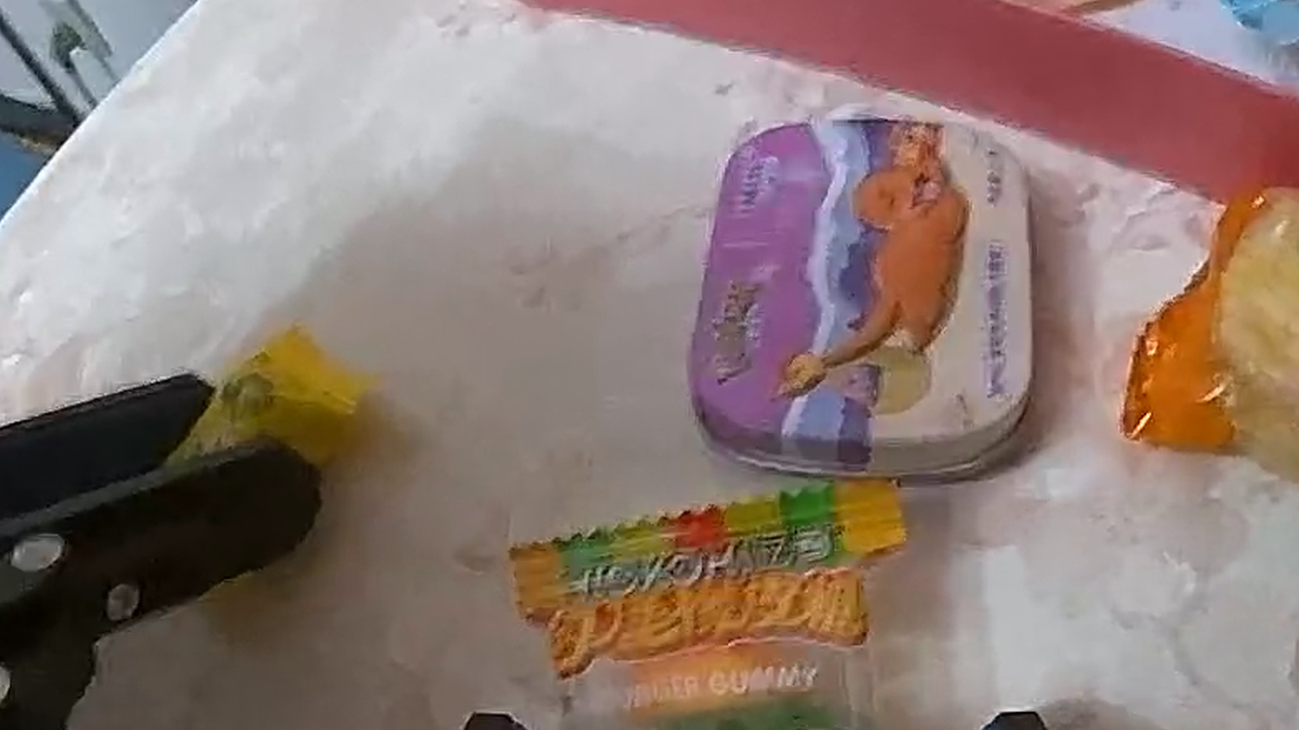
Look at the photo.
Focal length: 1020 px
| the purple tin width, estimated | 5 centimeters |
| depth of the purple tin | 14 centimeters |
